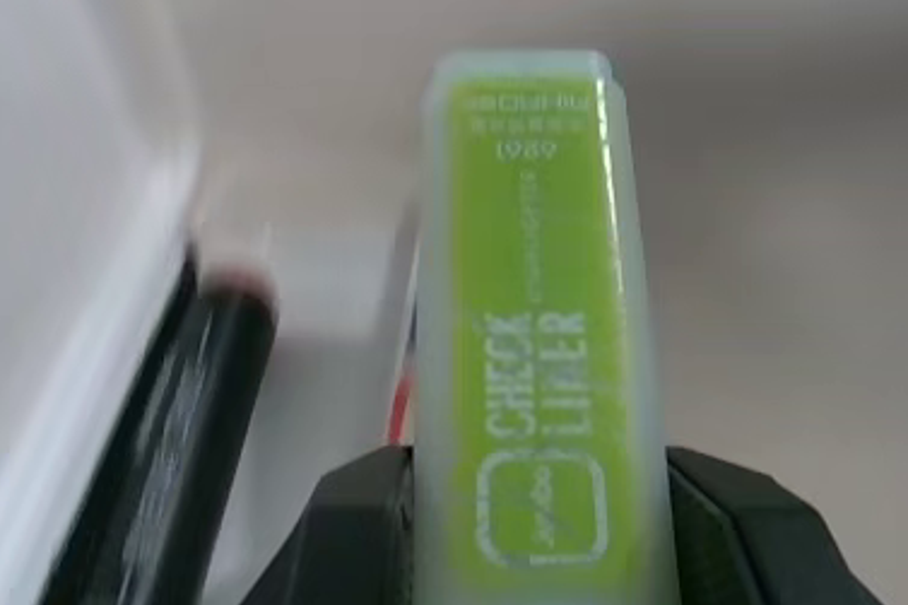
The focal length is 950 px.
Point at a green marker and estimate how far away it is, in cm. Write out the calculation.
Location: (540, 439)
Endpoints: (415, 521), (670, 521)
Apparent size = 670 − 415 = 255 px
Physical size ≈ 2.2 cm
Distance = focal length × physical size ÷ apparent size = 950 × 2.2 ÷ 255 = 8.2 cm
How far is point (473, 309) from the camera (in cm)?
9.5
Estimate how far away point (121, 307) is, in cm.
17.4
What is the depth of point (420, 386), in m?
0.10
